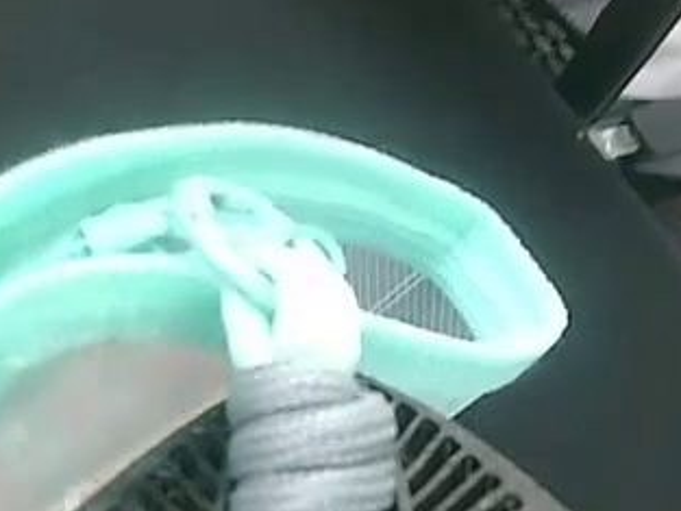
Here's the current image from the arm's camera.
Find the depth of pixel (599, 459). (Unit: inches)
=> 16.0 in from the camera.
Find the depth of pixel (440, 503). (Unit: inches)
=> 4.2 in from the camera.
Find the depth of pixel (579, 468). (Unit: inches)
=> 15.8 in from the camera.
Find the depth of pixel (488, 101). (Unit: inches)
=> 18.6 in from the camera.
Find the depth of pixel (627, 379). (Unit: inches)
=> 16.9 in from the camera.
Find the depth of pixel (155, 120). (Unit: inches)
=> 15.5 in from the camera.
